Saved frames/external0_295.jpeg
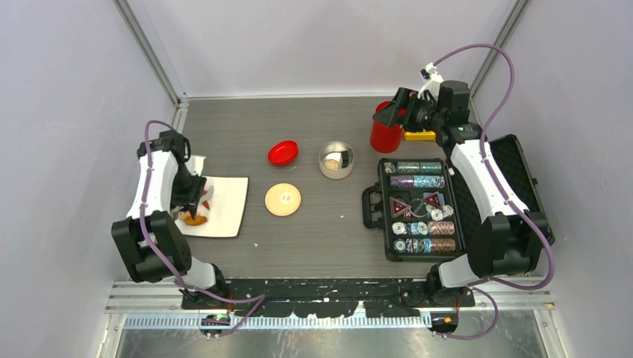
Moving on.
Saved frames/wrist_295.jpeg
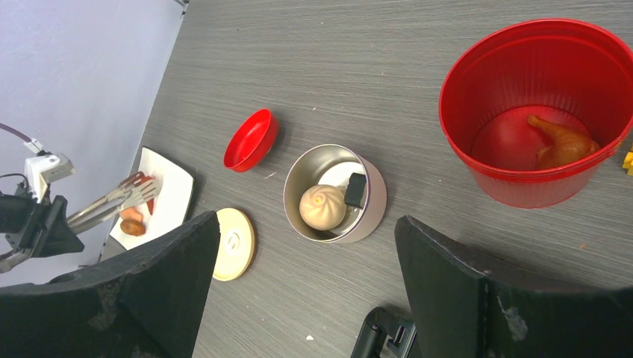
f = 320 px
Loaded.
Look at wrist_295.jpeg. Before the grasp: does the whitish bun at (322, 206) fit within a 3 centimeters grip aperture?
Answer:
no
